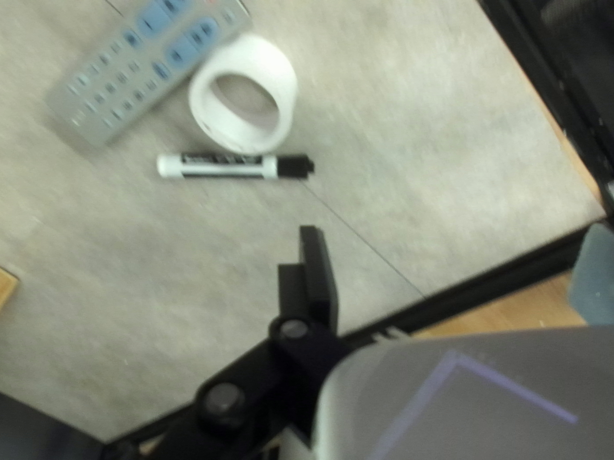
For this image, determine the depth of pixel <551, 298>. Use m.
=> approximately 0.440 metres
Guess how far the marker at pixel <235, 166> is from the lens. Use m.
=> approximately 0.347 metres
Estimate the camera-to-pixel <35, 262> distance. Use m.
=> approximately 0.473 metres
